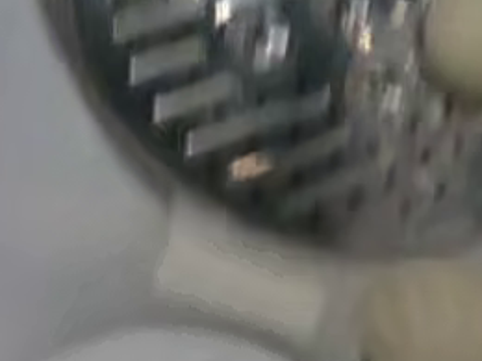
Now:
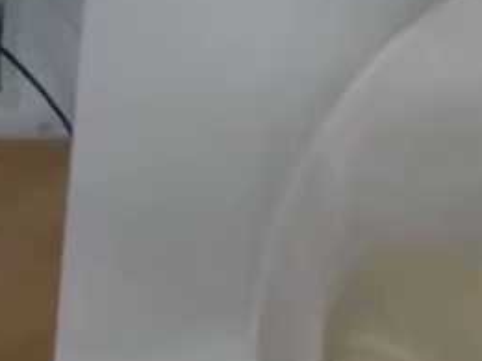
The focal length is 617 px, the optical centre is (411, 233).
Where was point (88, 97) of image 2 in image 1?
out of view
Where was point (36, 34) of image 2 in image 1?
out of view
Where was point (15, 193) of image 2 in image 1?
out of view
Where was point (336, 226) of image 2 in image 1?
out of view
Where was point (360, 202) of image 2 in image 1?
out of view
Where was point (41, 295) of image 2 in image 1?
out of view
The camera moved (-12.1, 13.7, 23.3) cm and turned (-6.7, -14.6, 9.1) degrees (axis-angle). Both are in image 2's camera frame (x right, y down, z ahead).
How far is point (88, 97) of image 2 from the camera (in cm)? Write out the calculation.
Same point in image 1: out of view, so can't triangulate
Depth by eye ≈ 24.7 cm
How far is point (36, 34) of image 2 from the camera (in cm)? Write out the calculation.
Same point in image 1: out of view, so can't triangulate
Depth by eye ≈ 73.5 cm
